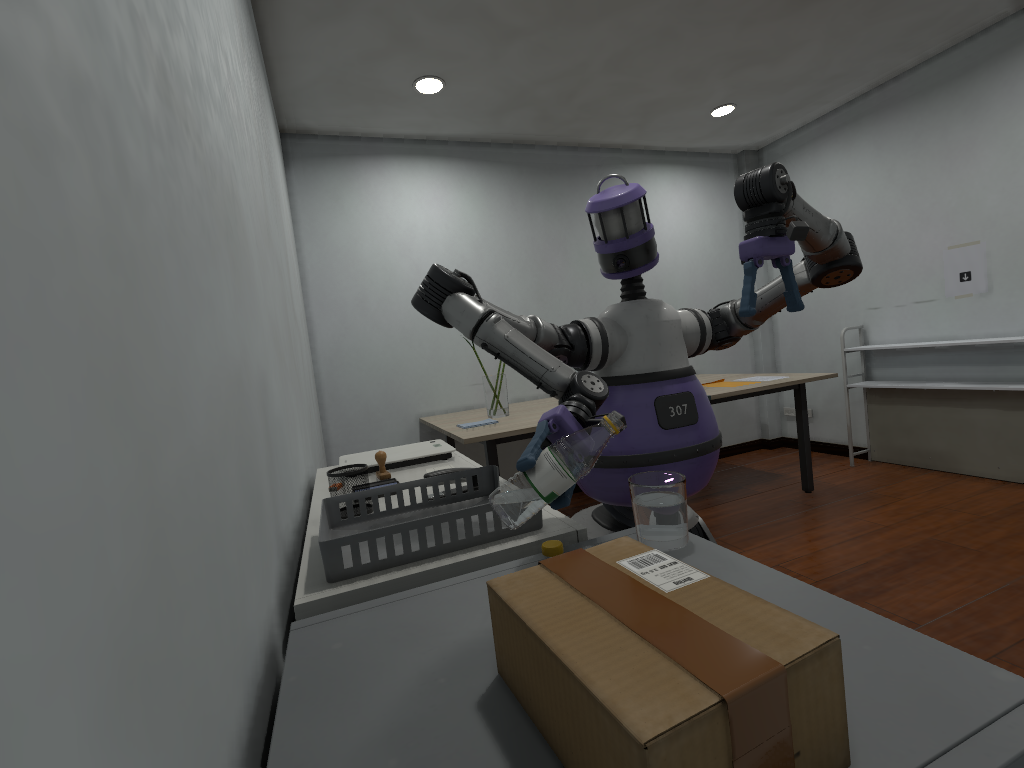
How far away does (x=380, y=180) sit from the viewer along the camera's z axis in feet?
10.239

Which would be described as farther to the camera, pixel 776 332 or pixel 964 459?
pixel 776 332

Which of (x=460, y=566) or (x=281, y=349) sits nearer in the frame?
(x=460, y=566)

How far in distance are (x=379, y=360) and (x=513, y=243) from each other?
1.267 meters

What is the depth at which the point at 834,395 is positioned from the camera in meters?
3.783

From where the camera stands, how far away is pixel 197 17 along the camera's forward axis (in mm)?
651

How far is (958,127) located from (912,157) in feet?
0.842

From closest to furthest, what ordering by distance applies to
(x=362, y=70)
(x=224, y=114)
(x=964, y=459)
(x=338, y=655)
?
1. (x=338, y=655)
2. (x=224, y=114)
3. (x=362, y=70)
4. (x=964, y=459)

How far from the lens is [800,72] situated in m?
2.930

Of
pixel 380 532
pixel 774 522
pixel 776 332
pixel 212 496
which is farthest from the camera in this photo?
pixel 776 332

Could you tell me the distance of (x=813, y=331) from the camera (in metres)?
3.876

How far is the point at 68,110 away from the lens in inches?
9.57

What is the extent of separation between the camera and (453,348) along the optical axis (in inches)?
130.14

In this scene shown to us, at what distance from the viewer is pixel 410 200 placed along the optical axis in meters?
3.190

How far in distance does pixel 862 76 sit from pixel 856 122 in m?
0.376

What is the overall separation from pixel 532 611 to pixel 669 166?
4239 mm

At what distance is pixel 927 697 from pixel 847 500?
3.050 metres

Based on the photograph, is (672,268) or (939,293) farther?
(672,268)

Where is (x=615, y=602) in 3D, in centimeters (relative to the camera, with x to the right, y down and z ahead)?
(8.1, 17.0, 37.3)

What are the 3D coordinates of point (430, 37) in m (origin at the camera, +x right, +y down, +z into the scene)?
(-0.378, -1.608, 2.224)

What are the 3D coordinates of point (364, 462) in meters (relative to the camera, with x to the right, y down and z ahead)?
(-0.435, 0.232, 1.414)

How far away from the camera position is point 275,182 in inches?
72.69

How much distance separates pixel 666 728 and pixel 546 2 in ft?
8.546
